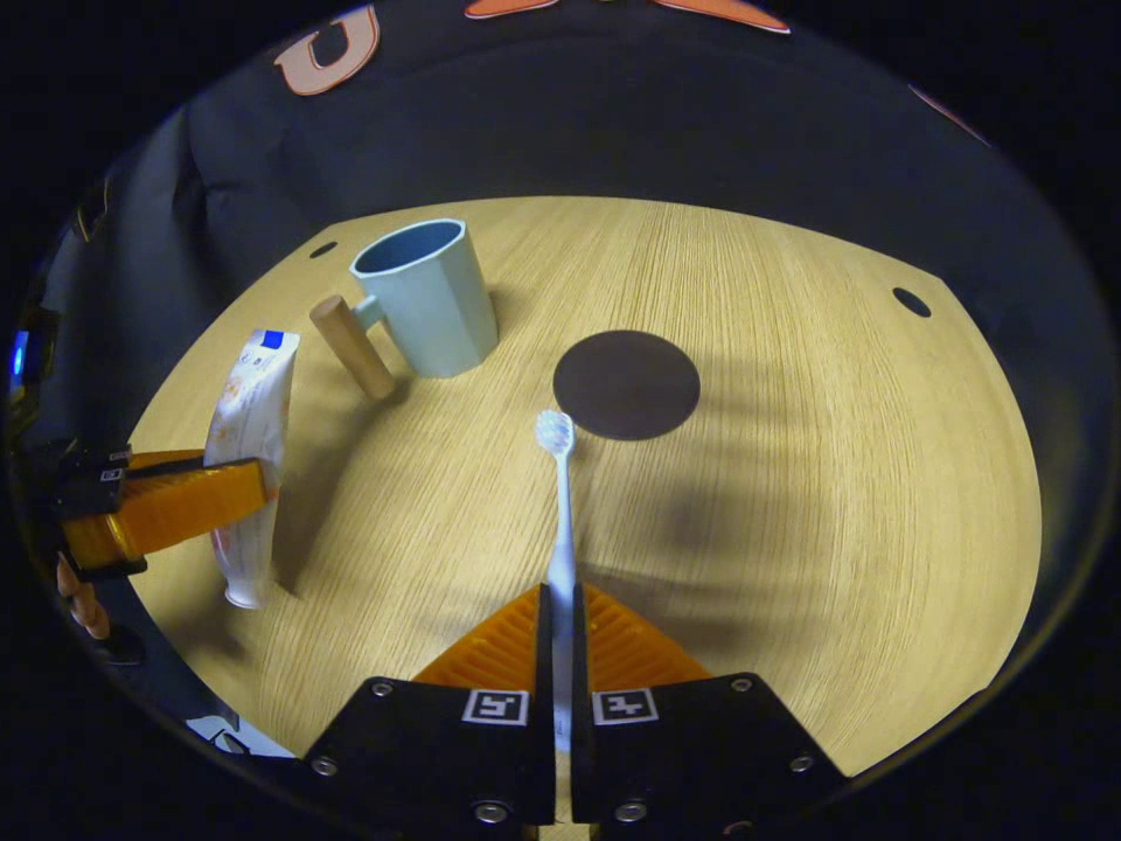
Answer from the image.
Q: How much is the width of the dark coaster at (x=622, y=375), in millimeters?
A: 89 millimeters
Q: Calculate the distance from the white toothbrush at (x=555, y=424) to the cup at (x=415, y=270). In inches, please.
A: 4.8 inches
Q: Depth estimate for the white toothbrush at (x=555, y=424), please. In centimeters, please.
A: 19.2 centimeters
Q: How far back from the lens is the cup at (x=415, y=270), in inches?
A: 7.0 inches
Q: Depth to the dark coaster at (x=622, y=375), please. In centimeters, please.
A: 23.0 centimeters
